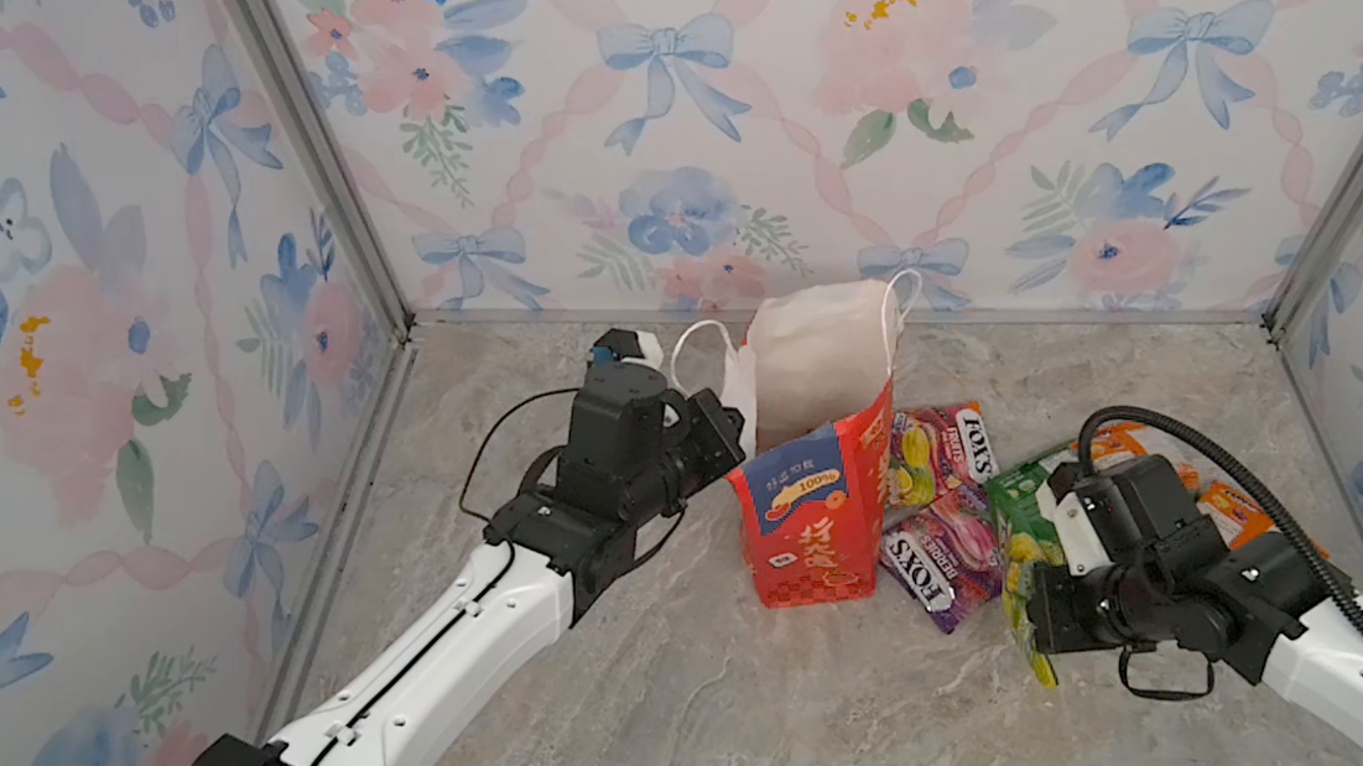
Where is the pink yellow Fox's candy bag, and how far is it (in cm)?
(938, 453), 106.3 cm
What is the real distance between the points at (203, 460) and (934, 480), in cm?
74.9
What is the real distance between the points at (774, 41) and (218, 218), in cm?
58.3
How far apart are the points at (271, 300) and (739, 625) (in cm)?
60.4
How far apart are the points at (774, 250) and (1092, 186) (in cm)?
40.0
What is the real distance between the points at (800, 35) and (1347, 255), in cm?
72.4
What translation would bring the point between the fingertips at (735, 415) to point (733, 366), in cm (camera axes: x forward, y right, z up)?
1.6, -0.3, 4.4
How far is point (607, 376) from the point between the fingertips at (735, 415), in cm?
20.7
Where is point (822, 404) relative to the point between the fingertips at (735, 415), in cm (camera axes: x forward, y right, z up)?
19.1, 8.5, 1.2
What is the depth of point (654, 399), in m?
0.622
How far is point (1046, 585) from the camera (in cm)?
70.8
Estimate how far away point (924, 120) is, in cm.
105.5
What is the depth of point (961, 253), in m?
1.199
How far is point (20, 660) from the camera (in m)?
0.643
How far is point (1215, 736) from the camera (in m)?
0.886
